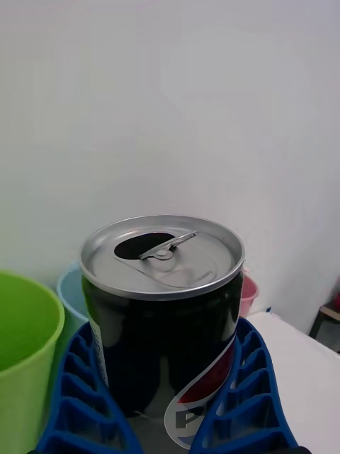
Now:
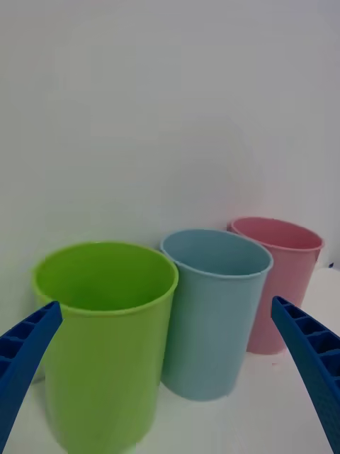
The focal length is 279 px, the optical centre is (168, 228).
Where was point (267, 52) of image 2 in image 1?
[216, 82]
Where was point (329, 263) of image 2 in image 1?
[266, 307]
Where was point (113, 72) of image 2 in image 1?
[16, 55]
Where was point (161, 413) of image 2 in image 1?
out of view
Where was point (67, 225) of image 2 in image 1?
out of view
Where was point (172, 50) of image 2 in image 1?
[103, 49]
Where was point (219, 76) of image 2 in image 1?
[159, 94]
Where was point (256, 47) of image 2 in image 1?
[204, 73]
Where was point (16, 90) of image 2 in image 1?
out of view
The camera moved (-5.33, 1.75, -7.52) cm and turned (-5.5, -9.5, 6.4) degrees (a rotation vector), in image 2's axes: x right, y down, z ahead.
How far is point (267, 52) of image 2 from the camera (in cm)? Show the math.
Same point in image 1: (216, 82)
Lens distortion: small
Corrected for the turn = (216, 82) rotated by (5.5, 9.5, -6.4) degrees = (250, 31)
Shift in y = 31 − 52 = -21 px
Pixels from centre = 31 − 228 = -197 px
Depth = (focal length × move down − pixels from centre × move ahead) / shift = (279 × 1.75 − (-197) × (-7.52)) / (-21) = (488.25 − 1481.44) / (-21) = -993.19 / (-21) = 47.3 cm
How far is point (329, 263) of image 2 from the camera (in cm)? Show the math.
Same point in image 1: (266, 307)
Lens distortion: small
Corrected for the turn = (266, 307) rotated by (5.5, 9.5, -6.4) degrees = (326, 269)
Shift in y = 269 − 263 = 6 px, too small to triangulate
Depth ≈ 91.6 cm
